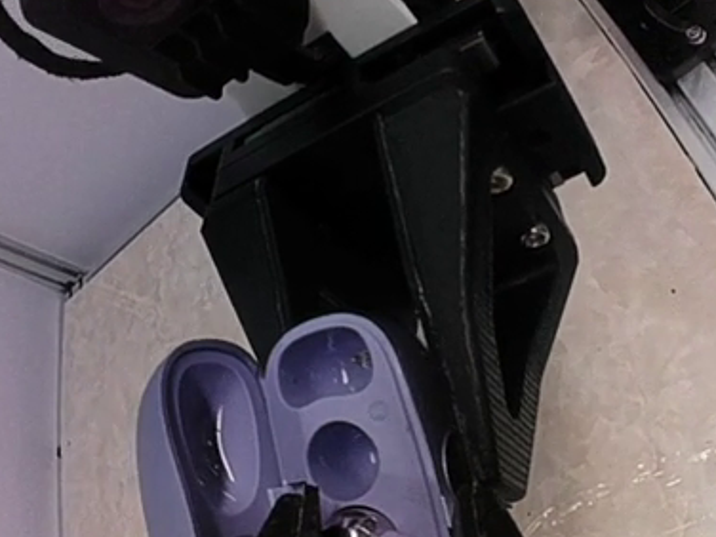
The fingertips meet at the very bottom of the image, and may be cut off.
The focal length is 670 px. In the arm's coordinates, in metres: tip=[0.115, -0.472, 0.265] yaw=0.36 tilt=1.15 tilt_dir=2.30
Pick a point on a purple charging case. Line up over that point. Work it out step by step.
Purple charging case: at (339, 417)
Going straight down, the gripper lands at: (385, 519)
Error right in the picture ≈ -0.006 m
Error up in the picture ≈ 0.016 m
Picture right, in the arm's axes = (cos(yaw), sin(yaw)) = (cos(0.36), sin(0.36)) = (0.936, 0.352)
Picture up, in the arm's axes = (-sin(yaw), cos(yaw)) = (-0.352, 0.936)
Move = error right * picture right + error up * picture up = -0.006 * (0.936, 0.352) + 0.016 * (-0.352, 0.936) = (-0.011, 0.013) m
Target = tip + move = (0.115, -0.472) + (-0.011, 0.013) = (0.104, -0.459) m
Length of the move = sqrt((-0.011)^2 + 0.013^2) = 0.017 m
Lined up already (within 0.02 m)? 0.017 < 0.02, so yes
